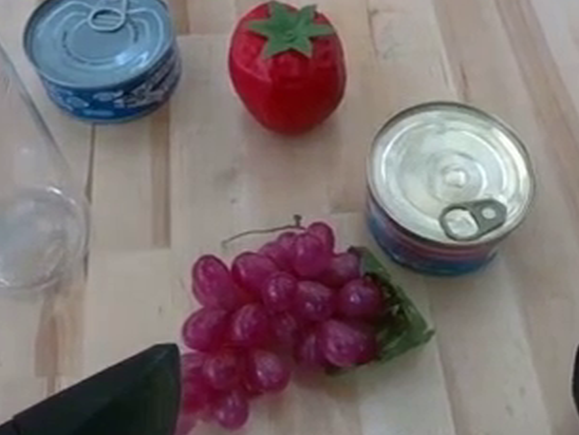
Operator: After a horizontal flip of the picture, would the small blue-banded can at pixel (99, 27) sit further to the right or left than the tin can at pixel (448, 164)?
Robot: Right.
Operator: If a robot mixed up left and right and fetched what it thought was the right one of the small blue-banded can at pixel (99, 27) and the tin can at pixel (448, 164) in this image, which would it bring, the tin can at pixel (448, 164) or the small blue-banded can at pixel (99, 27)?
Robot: The small blue-banded can.
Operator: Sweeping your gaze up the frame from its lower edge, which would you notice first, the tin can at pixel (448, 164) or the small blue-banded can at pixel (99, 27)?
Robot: The tin can.
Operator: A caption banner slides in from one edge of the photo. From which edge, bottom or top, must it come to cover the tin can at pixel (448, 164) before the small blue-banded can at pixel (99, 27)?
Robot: Bottom.
